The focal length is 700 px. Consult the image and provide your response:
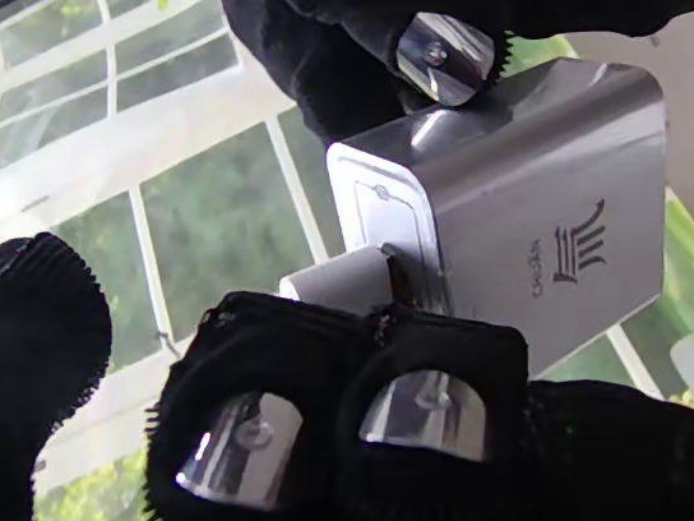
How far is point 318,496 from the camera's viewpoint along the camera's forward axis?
2.73 inches

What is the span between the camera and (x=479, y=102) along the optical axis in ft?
0.448

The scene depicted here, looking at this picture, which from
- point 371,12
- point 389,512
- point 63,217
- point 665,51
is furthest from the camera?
point 63,217

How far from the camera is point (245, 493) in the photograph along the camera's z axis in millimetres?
68

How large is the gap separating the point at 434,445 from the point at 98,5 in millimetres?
1020

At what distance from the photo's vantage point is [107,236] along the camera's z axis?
2.512 ft

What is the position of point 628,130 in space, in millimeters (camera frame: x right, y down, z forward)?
(55, -25, 130)

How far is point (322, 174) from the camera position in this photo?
698 mm

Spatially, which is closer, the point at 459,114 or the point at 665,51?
the point at 459,114

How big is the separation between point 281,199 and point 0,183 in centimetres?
39.0

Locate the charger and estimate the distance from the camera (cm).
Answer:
(544, 199), 12.8 cm

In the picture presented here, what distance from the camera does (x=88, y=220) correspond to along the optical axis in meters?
0.787

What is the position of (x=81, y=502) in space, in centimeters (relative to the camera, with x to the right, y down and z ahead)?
(-23.0, 20.9, 64.1)

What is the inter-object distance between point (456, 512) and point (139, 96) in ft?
2.782

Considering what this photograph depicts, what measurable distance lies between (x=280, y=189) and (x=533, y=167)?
0.597 metres

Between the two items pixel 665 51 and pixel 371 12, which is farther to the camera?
pixel 665 51

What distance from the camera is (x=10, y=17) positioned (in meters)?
1.017

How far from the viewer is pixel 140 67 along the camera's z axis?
34.12 inches
